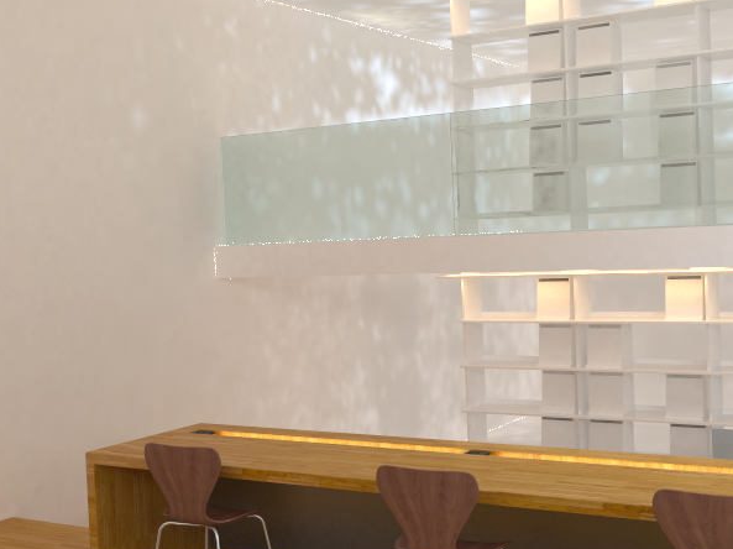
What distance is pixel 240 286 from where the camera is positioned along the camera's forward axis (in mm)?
7924

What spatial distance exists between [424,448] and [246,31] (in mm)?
4430

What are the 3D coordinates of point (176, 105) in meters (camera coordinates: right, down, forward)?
(-1.28, -1.13, 7.37)

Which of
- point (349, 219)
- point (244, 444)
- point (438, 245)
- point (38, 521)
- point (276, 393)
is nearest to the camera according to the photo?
point (244, 444)

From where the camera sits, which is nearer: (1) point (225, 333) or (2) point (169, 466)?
(2) point (169, 466)

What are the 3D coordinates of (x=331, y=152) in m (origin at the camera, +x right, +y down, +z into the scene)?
(-0.23, -0.81, 7.26)

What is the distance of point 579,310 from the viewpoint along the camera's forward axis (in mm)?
7630

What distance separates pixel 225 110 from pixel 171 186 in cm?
82

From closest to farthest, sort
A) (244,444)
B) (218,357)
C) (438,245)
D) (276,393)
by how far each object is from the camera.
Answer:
1. (244,444)
2. (438,245)
3. (218,357)
4. (276,393)

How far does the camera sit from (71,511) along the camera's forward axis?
21.4ft

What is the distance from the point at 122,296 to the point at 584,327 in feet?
10.4

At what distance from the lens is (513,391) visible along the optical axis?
11912 mm

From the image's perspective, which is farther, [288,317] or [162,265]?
[288,317]

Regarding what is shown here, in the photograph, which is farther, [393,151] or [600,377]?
[600,377]

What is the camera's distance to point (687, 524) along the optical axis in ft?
10.6

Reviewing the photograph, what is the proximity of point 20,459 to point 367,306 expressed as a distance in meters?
3.82

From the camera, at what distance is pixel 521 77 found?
25.3 ft

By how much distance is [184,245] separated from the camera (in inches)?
292

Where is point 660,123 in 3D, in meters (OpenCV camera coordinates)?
(1.64, -0.84, 6.09)

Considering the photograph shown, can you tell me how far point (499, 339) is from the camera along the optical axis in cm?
1164

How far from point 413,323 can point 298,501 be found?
5.10 metres

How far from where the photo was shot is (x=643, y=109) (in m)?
6.14

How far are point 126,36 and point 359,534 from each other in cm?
371
